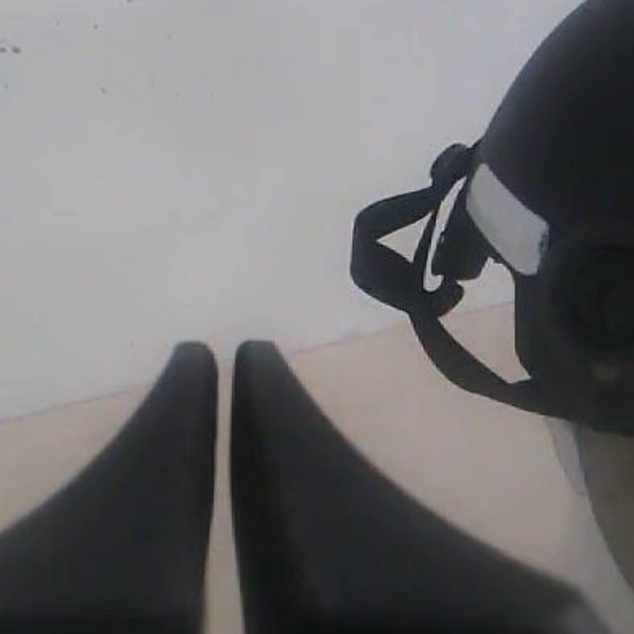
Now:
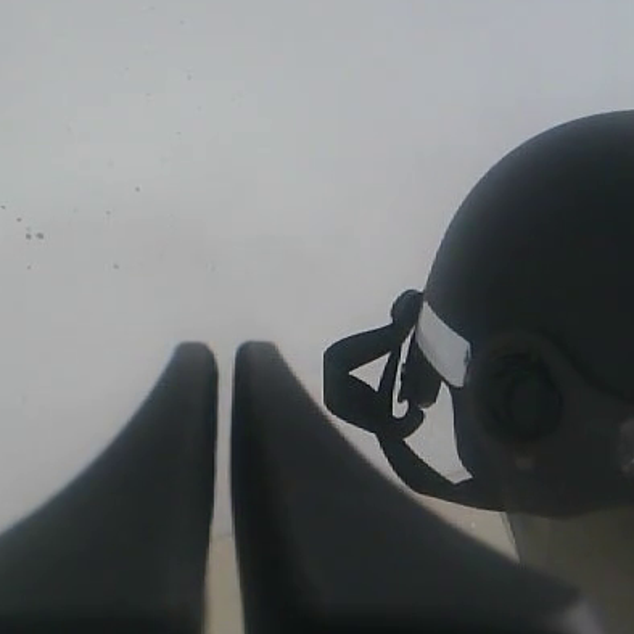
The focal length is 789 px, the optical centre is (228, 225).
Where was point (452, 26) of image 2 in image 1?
out of view
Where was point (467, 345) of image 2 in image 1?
[544, 226]
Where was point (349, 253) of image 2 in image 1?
[363, 86]
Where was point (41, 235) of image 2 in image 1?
[17, 49]
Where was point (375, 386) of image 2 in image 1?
[409, 257]
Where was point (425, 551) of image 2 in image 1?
on the gripper
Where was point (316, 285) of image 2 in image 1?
[323, 120]
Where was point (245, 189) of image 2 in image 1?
[252, 6]
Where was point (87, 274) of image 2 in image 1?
[70, 97]
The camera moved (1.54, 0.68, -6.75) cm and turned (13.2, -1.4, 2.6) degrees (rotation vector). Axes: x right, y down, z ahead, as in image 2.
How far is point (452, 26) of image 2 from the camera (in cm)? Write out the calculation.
In image 1: out of view, so can't triangulate
Depth ≈ 74.2 cm
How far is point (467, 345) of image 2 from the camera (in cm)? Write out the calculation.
In image 1: (544, 226)
Lens distortion: small
Without the rotation = (544, 226) rotated by (-13.2, 1.4, -2.6) degrees = (579, 396)
Disparity in x = 579 − 467 = 112 px
Pixels from centre = 579 − 228 = 351 px
Depth = (focal length × move right − pixels from centre × move ahead) / disparity = (789 × 1.54 − 351 × (-6.75)) / 112 = (1215.06 − (-2369.25)) / 112 = 3584.31 / 112 = 32.0 cm
